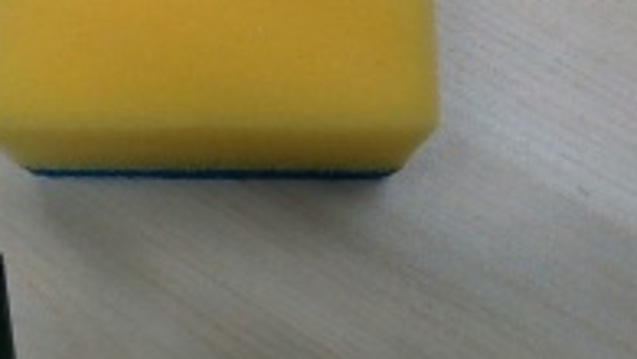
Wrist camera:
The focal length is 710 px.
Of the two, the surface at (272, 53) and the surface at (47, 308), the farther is the surface at (47, 308).
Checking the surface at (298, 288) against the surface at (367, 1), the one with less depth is the surface at (367, 1).
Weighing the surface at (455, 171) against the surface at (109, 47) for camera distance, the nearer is the surface at (109, 47).
